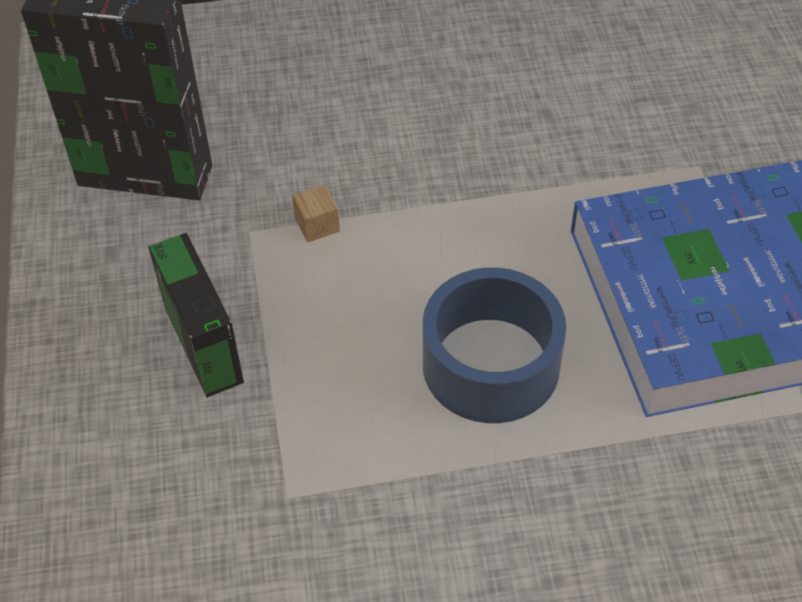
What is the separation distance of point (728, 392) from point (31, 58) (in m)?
0.629

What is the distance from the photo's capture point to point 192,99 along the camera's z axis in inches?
35.32

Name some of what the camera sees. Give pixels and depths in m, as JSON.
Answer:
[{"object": "cube", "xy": [316, 213], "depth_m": 0.906}]

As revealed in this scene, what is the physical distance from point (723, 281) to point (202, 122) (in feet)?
1.292

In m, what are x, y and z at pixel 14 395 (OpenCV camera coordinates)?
(-0.261, 0.064, 0.846)

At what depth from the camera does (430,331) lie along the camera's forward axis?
81.4 cm

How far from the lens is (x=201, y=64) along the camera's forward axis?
3.417ft

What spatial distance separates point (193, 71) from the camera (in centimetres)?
89.0

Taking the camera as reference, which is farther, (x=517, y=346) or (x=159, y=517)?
(x=517, y=346)

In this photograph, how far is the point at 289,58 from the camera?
1045 mm

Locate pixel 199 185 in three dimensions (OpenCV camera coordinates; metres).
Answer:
(-0.152, -0.087, 0.941)

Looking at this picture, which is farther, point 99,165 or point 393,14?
point 393,14

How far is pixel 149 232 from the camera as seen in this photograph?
0.932 metres

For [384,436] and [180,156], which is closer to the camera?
[384,436]

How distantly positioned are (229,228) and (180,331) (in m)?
0.119

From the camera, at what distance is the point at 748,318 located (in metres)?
0.834

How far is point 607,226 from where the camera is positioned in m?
0.884

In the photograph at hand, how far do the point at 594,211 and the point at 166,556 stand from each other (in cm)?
37.9
